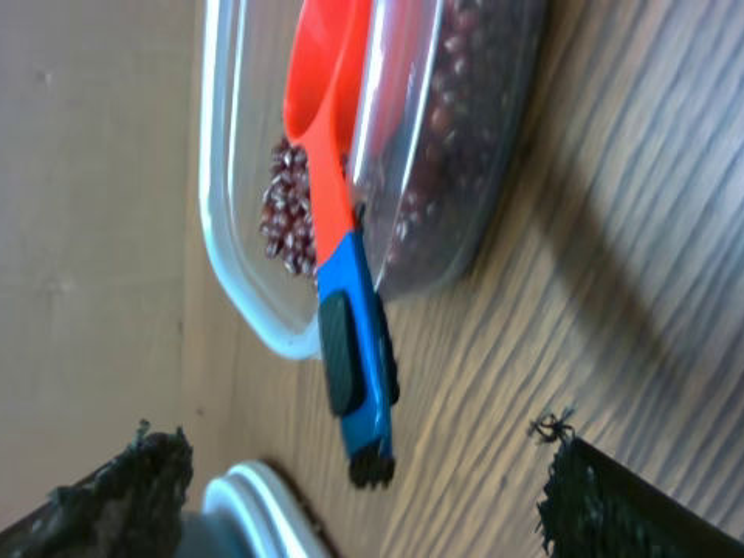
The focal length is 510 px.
gripper approach offset of the scoop at pixel 334,24 = 12.5 centimeters.
left or right from the fingertips to the scoop at pixel 334,24 = Left.
the scoop at pixel 334,24 up/down from approach axis (gripper frame) = Up: 7.9 centimeters.
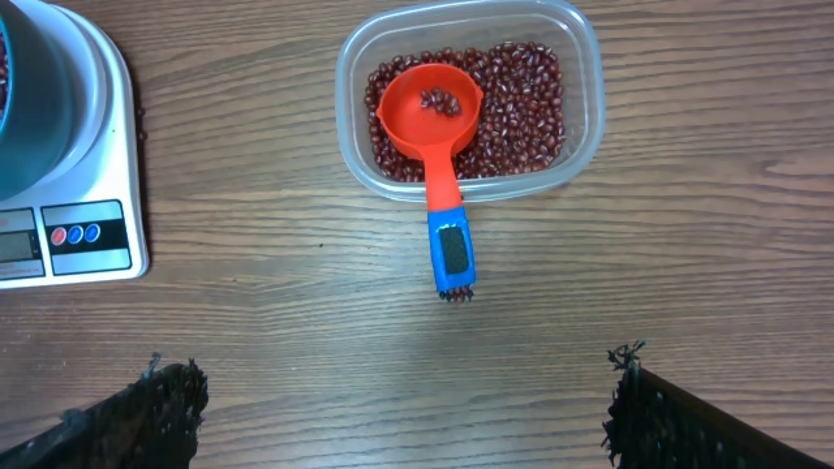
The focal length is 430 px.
gripper approach offset of the blue bowl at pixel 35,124 = 19.5 centimeters.
left or right from the fingertips to the white scale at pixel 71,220 = Left.
the red scoop up/down from approach axis (gripper frame) = Up: 1.8 centimeters.
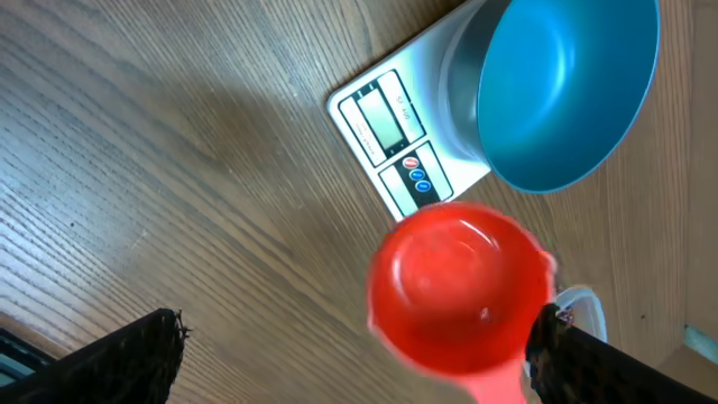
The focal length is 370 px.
gripper approach offset of the blue bowl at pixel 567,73 = 26.6 centimeters.
left or right from the fingertips to the blue bowl = Right.
the blue bowl up/down from approach axis (gripper frame) = Up: 3.4 centimeters.
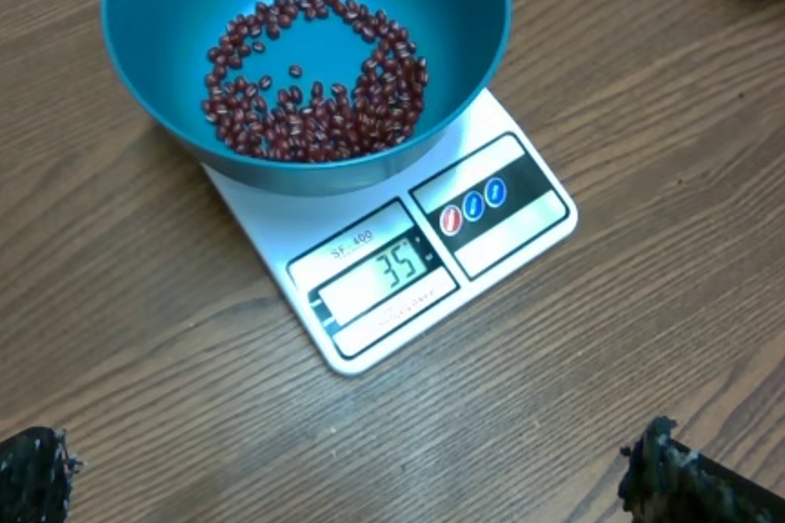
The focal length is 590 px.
gripper approach offset of the white scale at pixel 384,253 = 19.2 centimeters.
left or right from the fingertips to the white scale = Right.
